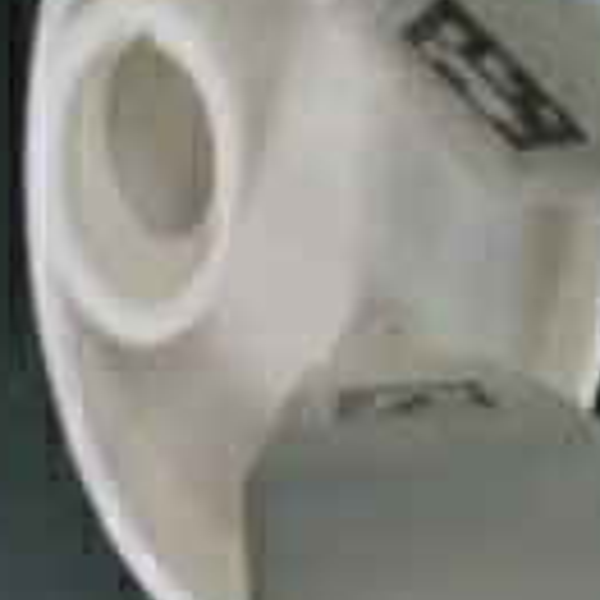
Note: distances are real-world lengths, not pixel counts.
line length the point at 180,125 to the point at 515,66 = 86 millimetres.
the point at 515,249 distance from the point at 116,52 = 84 millimetres.
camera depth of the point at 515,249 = 153 millimetres.
